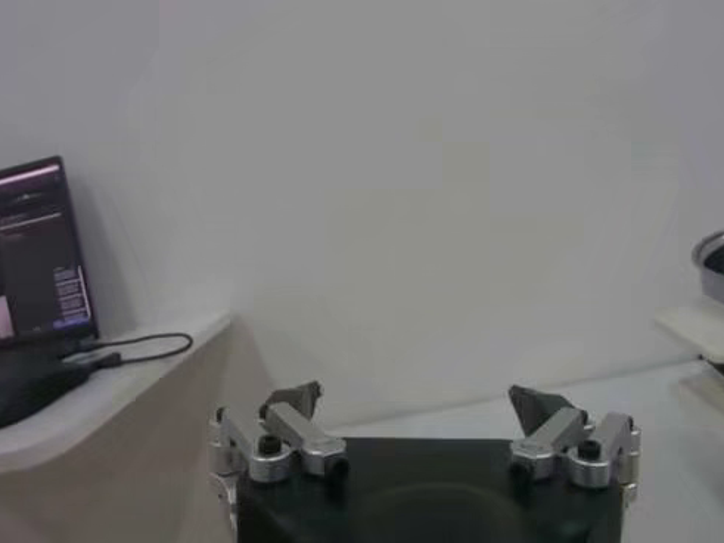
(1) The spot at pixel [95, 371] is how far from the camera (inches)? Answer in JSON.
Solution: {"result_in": 20.7}
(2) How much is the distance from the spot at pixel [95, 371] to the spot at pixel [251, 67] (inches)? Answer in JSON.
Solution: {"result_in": 15.9}
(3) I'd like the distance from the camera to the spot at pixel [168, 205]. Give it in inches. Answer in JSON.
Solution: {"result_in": 26.7}
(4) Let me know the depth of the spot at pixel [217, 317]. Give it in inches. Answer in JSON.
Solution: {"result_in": 26.1}
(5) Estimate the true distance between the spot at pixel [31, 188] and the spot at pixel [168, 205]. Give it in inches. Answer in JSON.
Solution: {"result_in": 6.8}
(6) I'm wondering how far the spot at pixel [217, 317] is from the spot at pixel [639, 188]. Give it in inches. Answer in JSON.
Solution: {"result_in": 22.6}
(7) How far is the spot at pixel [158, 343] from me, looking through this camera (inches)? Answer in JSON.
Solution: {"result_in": 22.8}
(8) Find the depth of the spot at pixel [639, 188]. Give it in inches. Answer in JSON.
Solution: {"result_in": 23.2}
